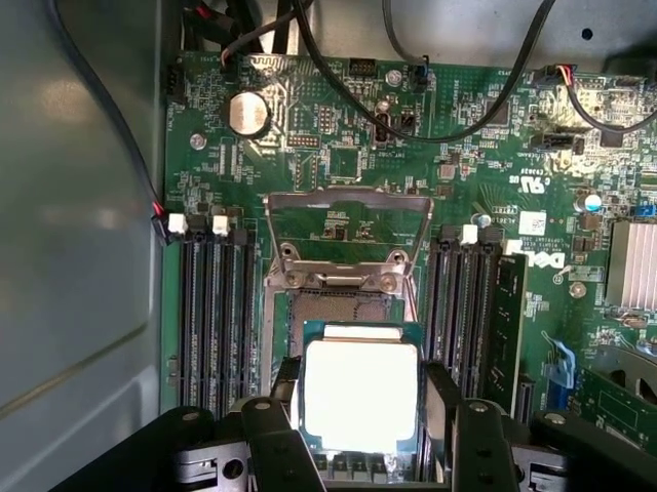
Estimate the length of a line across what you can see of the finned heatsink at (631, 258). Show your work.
Real span ≈ 4.1 cm
Edges: (631, 222), (631, 308)
Span in pixels = 308 - 222 = 86 px
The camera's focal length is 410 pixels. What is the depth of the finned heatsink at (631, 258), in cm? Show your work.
Depth = focal length × real span / span in pixels = 410 × 4.1 / 86 = 19.5 cm
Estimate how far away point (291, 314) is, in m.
0.203
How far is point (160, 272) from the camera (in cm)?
20.2
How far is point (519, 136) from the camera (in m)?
0.198
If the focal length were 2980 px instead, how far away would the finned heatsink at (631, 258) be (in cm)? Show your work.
Depth = focal length × real span / span in pixels = 2980 × 4.1 / 86 = 142.1 cm
